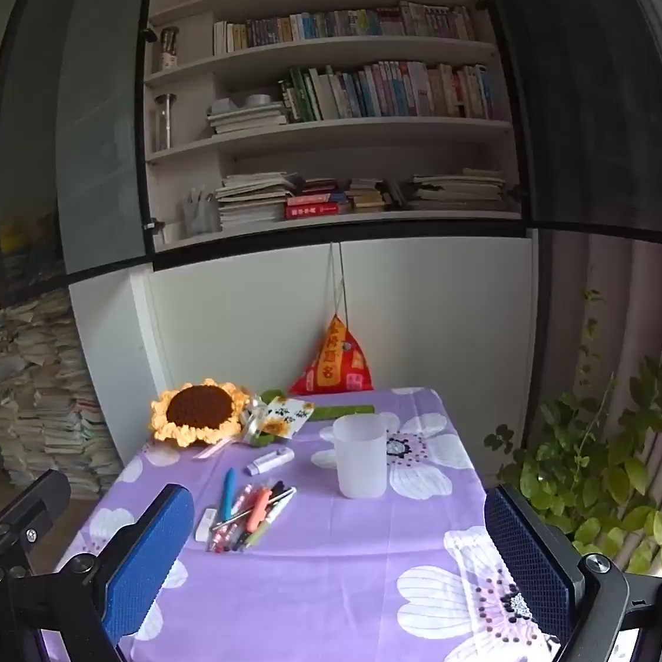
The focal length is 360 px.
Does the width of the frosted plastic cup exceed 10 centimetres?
No

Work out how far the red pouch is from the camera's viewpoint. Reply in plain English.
Looks like 80.7 centimetres.

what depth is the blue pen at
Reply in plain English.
52.9 centimetres, roughly.

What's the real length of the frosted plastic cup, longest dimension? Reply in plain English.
Looks like 11.4 centimetres.

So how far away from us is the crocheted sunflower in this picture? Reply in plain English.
Its depth is about 61.0 centimetres.

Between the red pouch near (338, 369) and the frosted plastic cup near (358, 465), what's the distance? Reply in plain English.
roughly 38.3 centimetres

